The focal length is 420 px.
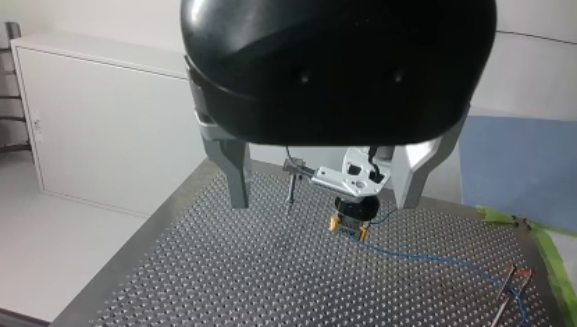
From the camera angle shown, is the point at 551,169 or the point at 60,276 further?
the point at 60,276

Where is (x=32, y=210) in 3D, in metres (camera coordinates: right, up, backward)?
(-1.144, -0.212, -1.902)

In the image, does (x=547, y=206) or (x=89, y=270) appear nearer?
(x=547, y=206)

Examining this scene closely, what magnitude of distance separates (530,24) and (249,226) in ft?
3.804

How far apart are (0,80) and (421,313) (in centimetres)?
214.4

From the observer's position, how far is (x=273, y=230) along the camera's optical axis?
2.835ft

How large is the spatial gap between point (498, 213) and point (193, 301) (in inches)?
29.78

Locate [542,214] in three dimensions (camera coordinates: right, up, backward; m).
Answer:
(0.636, -0.129, -1.050)

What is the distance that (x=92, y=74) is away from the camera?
1671 millimetres

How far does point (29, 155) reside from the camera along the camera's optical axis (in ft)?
7.595

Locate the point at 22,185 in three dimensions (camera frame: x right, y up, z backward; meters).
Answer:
(-1.287, -0.109, -2.065)

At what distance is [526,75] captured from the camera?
1.454 m

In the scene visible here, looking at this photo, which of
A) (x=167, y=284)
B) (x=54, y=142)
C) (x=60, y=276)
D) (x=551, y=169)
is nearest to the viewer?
(x=167, y=284)

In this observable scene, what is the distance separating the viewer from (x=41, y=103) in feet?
5.916

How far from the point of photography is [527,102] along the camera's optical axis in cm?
149.0

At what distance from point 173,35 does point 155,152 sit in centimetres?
48.2

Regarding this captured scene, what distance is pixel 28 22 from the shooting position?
1862 millimetres

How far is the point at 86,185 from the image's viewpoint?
76.70 inches

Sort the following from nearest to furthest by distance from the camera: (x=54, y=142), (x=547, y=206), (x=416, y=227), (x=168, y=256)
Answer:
(x=168, y=256), (x=416, y=227), (x=547, y=206), (x=54, y=142)

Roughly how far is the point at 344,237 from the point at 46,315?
1.140 meters

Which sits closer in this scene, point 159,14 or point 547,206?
point 547,206

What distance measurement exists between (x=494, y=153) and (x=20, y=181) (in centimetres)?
210.7

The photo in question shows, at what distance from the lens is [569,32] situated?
137.0cm
